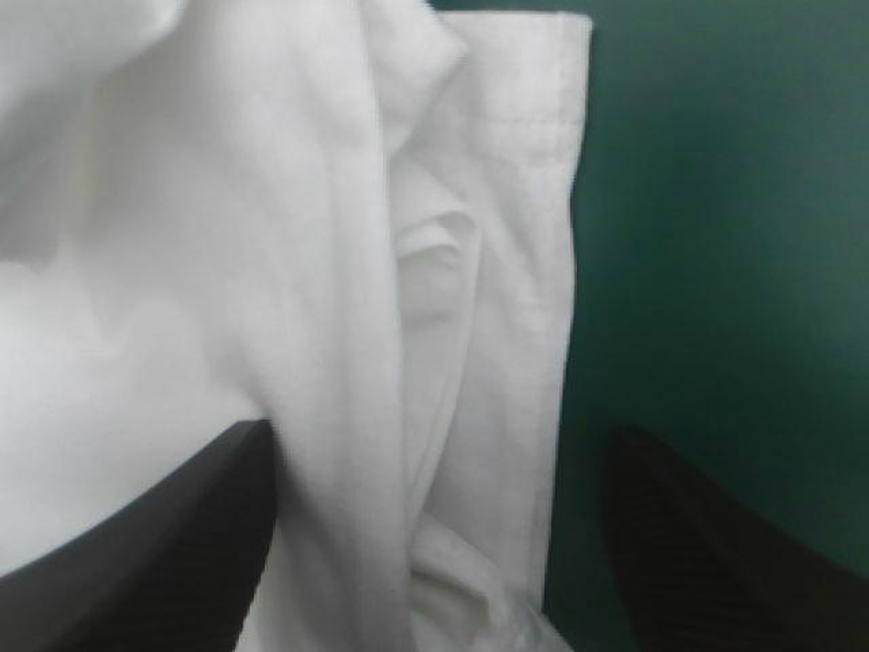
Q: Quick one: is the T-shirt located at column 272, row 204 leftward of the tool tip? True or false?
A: True
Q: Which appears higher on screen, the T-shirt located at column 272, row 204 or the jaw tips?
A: The T-shirt located at column 272, row 204
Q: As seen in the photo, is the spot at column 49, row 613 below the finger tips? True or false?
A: True
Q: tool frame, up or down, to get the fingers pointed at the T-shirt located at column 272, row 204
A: Up
